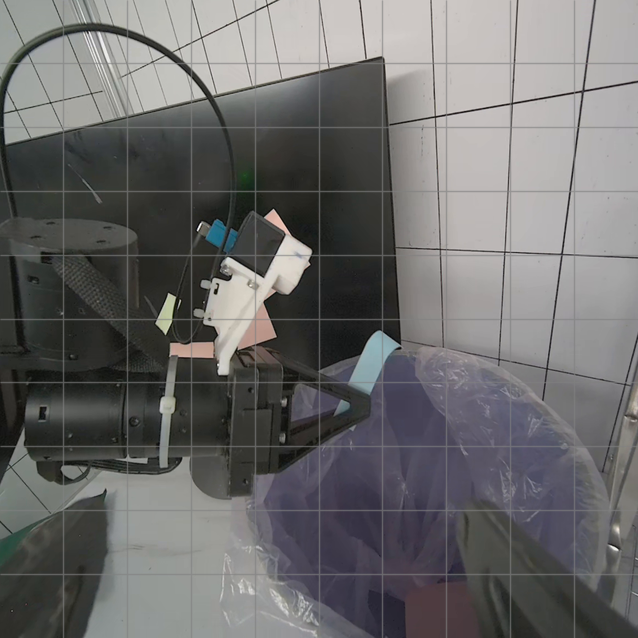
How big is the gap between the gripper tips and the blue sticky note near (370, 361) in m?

approximately 0.15 meters

